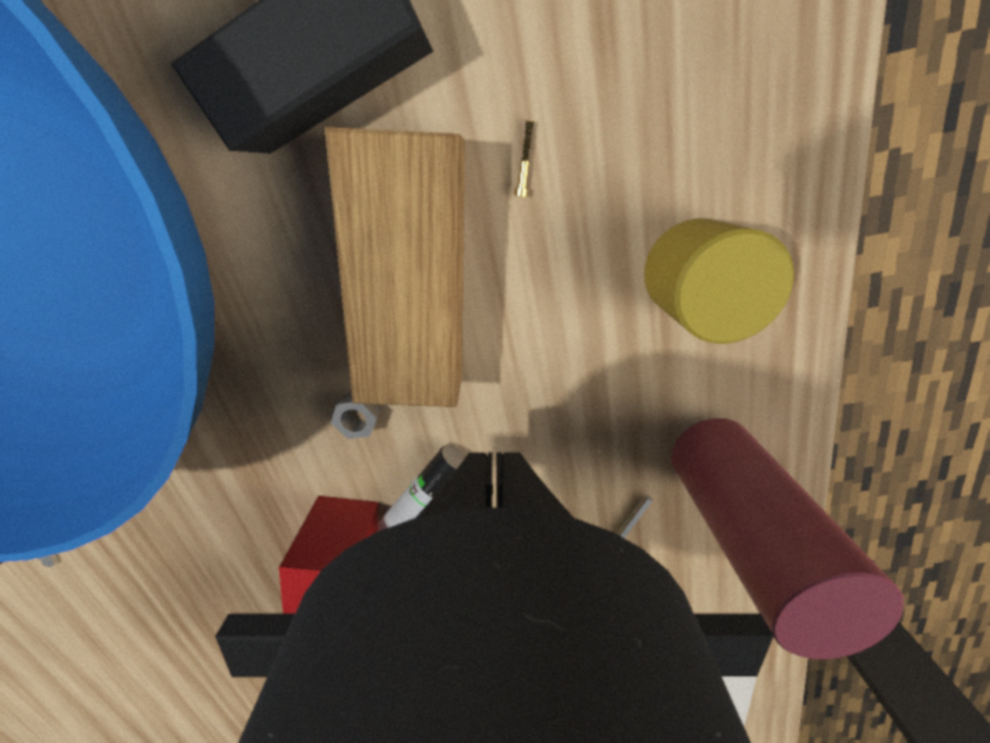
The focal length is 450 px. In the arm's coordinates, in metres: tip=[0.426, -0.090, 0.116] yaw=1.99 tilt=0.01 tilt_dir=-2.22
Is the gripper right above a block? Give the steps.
Block: pixel (400, 262)
Spot straight below the gripper: (495, 415)
Offset right in the image ~ -0.028 m
Offset up in the image ~ 0.068 m
Image right, in the arm's axes = (cos(yaw), sin(yaw)) = (cos(1.99), sin(1.99)) = (-0.407, 0.913)
Image up, in the arm's axes = (-sin(yaw), cos(yaw)) = (-0.913, -0.407)
Move = offset right * image right + offset up * image up = -0.028 * (-0.407, 0.913) + 0.068 * (-0.913, -0.407) = (-0.051, -0.053) m
Goal = tip + move = (0.426, -0.090) + (-0.051, -0.053) = (0.375, -0.143) m
Distance to move = sqrt((-0.051)**2 + (-0.053)**2) = 0.074 m
Lined up (within 0.02 m)? 0.074 >= 0.02, so no
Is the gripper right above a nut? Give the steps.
Nut: pixel (352, 424)
Spot straight below the gripper: (495, 415)
Offset right in the image ~ -0.058 m
Offset up in the image ~ -0.002 m
Image right, in the arm's axes = (cos(yaw), sin(yaw)) = (cos(1.99), sin(1.99)) = (-0.407, 0.913)
Image up, in the arm's axes = (-sin(yaw), cos(yaw)) = (-0.913, -0.407)
Move = offset right * image right + offset up * image up = -0.058 * (-0.407, 0.913) + (-0.002) * (-0.913, -0.407) = (0.025, -0.052) m
Goal = tip + move = (0.426, -0.090) + (0.025, -0.052) = (0.451, -0.142) m
Distance to move = sqrt(0.025**2 + (-0.052)**2) = 0.058 m
Lined up (within 0.02 m)? 0.058 >= 0.02, so no
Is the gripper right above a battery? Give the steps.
Battery: pixel (424, 487)
Spot straight below the gripper: (495, 415)
Offset right in the image ~ -0.029 m
Offset up in the image ~ -0.026 m
Image right, in the arm's axes = (cos(yaw), sin(yaw)) = (cos(1.99), sin(1.99)) = (-0.407, 0.913)
Image up, in the arm's axes = (-sin(yaw), cos(yaw)) = (-0.913, -0.407)
Move = offset right * image right + offset up * image up = -0.029 * (-0.407, 0.913) + (-0.026) * (-0.913, -0.407) = (0.036, -0.016) m
Goal = tip + move = (0.426, -0.090) + (0.036, -0.016) = (0.462, -0.106) m
Distance to move = sqrt(0.036**2 + (-0.016)**2) = 0.039 m
Lined up (within 0.02 m)? 0.039 >= 0.02, so no
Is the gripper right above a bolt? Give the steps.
Bolt: pixel (524, 163)
Spot straight below the gripper: (495, 415)
Offset right in the image ~ 0.008 m
Offset up in the image ~ 0.095 m
Image right, in the arm's axes = (cos(yaw), sin(yaw)) = (cos(1.99), sin(1.99)) = (-0.407, 0.913)
Image up, in the arm's axes = (-sin(yaw), cos(yaw)) = (-0.913, -0.407)
Move = offset right * image right + offset up * image up = 0.008 * (-0.407, 0.913) + 0.095 * (-0.913, -0.407) = (-0.090, -0.031) m
Goal = tip + move = (0.426, -0.090) + (-0.090, -0.031) = (0.336, -0.121) m
Distance to move = sqrt((-0.090)**2 + (-0.031)**2) = 0.095 m
Lined up (within 0.02 m)? 0.095 >= 0.02, so no
